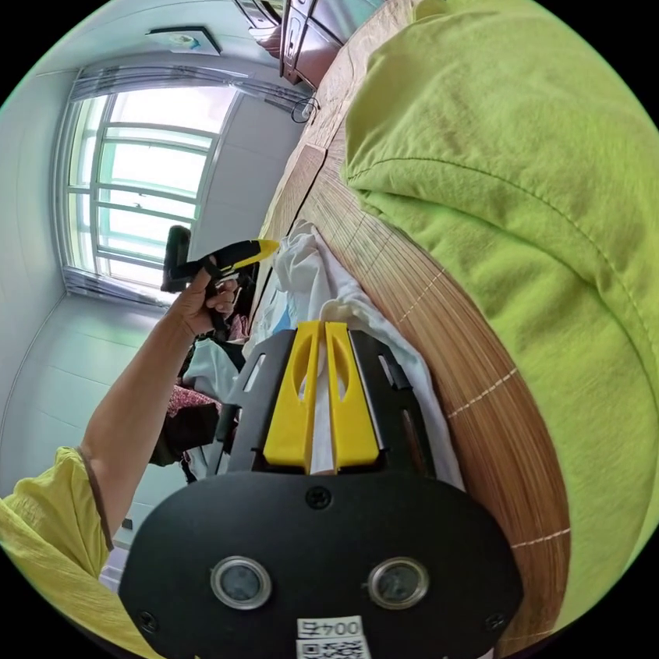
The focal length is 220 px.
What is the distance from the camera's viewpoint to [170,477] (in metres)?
1.387

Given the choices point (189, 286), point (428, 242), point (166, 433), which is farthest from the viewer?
point (166, 433)

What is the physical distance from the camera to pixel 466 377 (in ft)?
0.315

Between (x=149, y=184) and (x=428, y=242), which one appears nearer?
(x=428, y=242)

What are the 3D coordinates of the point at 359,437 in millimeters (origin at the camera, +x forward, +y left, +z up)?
(64, -10, -34)

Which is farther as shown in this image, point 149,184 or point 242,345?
point 149,184

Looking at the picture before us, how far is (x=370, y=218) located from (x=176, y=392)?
85.9cm

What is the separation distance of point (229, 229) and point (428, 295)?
2516mm

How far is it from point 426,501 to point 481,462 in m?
0.059

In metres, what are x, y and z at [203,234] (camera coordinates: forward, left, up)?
(2.018, 1.386, 1.054)

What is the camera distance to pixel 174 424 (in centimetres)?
67.4

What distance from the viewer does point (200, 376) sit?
2.440 ft

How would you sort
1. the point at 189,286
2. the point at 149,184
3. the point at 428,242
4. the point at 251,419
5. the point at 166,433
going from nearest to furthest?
the point at 251,419 < the point at 428,242 < the point at 189,286 < the point at 166,433 < the point at 149,184

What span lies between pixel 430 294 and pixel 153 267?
3.194 metres

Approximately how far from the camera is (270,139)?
5.075ft

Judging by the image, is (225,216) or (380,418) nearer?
(380,418)

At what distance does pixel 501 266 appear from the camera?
0.063m

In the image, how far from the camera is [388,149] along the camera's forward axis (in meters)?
0.107

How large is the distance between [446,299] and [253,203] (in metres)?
2.420

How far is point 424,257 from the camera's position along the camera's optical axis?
0.454 feet

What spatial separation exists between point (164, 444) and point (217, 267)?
2.988 feet

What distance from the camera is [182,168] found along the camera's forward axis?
1581 millimetres

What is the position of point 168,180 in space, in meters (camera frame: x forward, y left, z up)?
(1.614, 1.720, 1.621)
